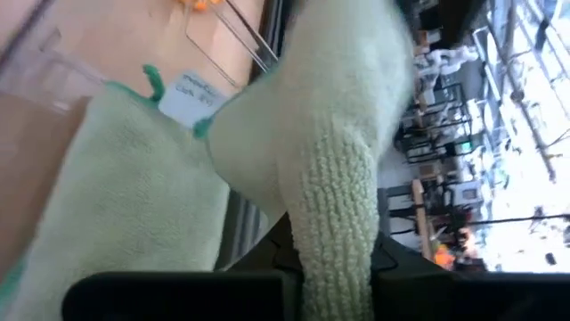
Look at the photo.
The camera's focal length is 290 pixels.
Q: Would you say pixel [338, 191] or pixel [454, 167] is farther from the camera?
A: Pixel [454, 167] lies farther out.
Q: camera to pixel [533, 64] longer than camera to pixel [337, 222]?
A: yes
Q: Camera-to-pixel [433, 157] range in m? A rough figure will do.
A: It's 4.3 metres away.
